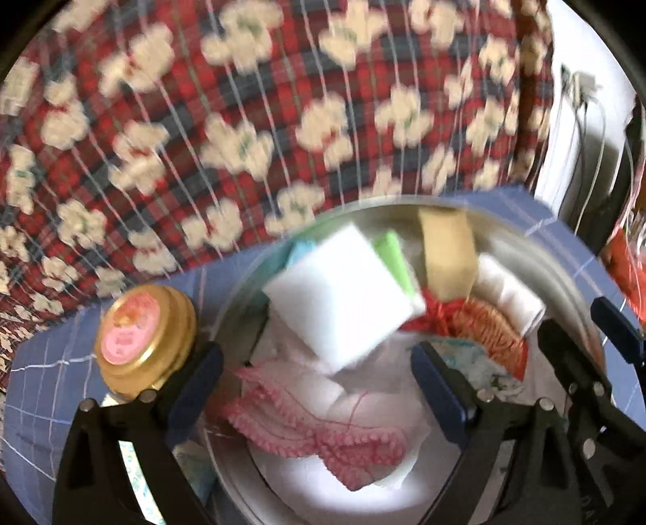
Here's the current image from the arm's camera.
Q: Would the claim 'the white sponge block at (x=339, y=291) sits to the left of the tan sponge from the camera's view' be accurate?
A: yes
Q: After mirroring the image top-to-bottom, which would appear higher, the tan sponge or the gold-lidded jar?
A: the gold-lidded jar
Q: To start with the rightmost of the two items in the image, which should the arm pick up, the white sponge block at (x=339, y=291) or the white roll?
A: the white roll
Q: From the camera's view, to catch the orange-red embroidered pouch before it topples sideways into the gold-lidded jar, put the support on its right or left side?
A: left
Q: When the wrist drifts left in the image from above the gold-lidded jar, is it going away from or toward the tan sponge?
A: away from
